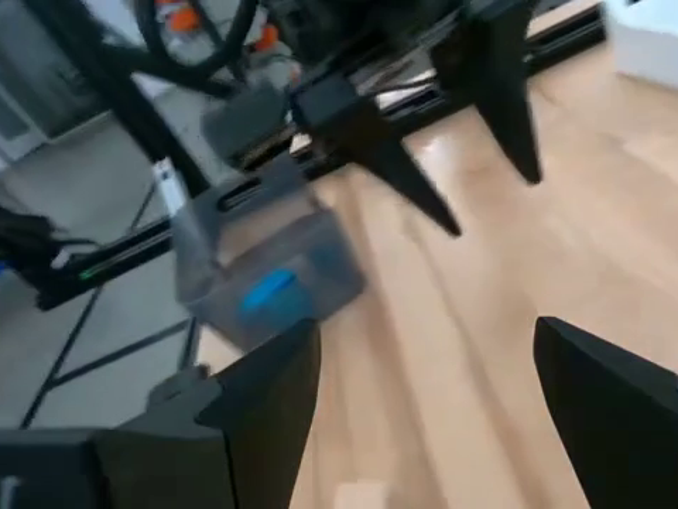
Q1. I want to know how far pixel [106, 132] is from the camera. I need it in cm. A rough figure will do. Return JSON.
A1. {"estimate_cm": 564}

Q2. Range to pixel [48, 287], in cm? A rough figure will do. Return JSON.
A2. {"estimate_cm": 65}

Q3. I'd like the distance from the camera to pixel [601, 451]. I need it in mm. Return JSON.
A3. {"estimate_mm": 74}

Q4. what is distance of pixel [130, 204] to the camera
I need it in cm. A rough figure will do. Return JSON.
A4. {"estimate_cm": 350}

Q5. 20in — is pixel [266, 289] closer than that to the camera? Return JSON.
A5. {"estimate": true}

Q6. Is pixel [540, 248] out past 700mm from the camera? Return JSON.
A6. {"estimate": false}

